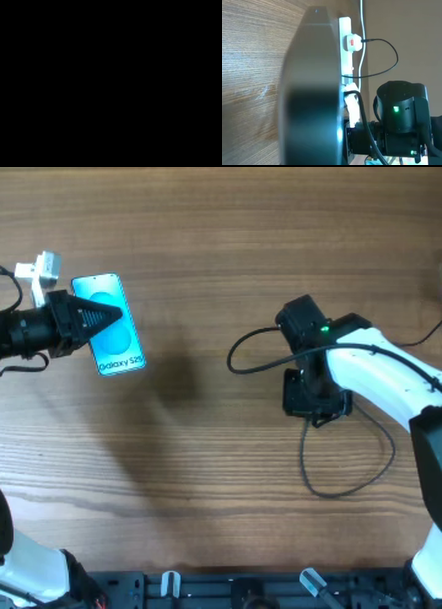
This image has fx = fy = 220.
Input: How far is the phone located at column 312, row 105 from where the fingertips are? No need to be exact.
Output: 5 centimeters
